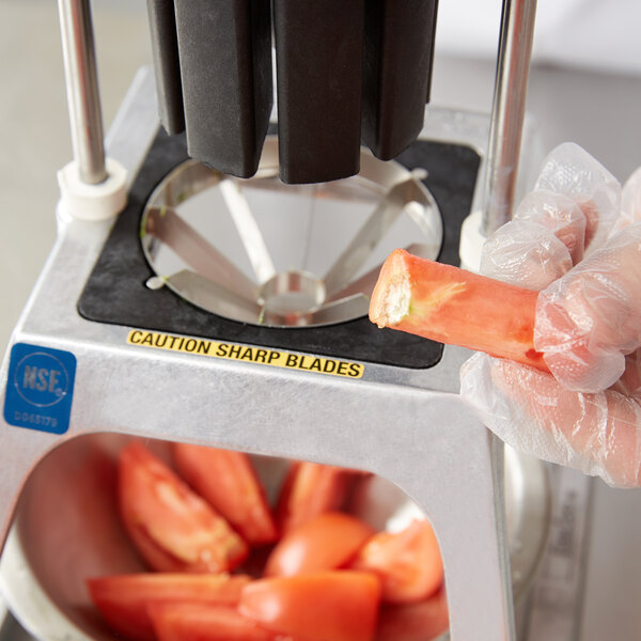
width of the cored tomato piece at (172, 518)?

approximately 29 mm

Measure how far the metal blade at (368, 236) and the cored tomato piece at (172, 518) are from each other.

approximately 124 mm

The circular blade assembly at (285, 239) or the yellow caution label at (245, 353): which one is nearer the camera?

the yellow caution label

